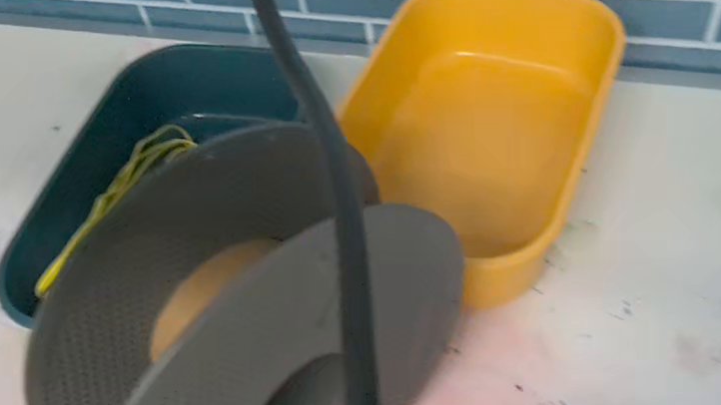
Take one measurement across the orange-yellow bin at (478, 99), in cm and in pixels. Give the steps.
True size ~ 17.1 cm
Edges: (353, 90), (580, 170)
Size in the image = sqrt((580 - 353)**2 + (170 - 90)**2) = 241 px
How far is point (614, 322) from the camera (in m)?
0.414
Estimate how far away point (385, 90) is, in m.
0.514
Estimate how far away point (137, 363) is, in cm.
28.6
